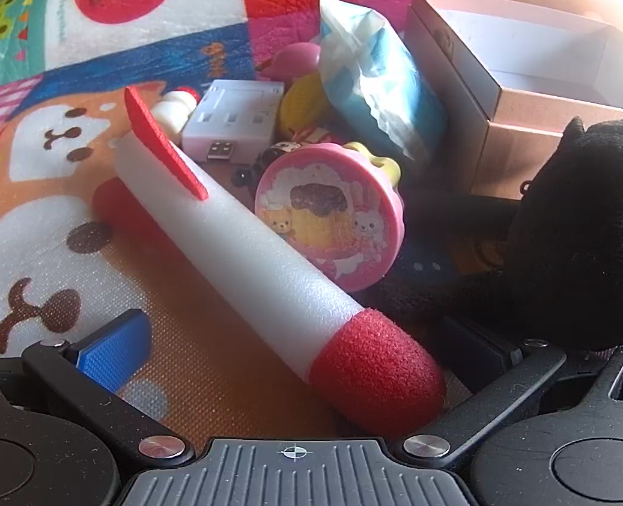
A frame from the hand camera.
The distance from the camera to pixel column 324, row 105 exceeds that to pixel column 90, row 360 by 13.3 centimeters.
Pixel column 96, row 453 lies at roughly 5.7 centimeters from the camera.
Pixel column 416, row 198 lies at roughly 19.6 centimeters from the camera.
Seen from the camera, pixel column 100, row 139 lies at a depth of 25.2 centimeters.
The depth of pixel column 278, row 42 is 34.7 centimeters.
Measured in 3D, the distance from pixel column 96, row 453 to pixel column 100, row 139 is 24.0 centimeters.
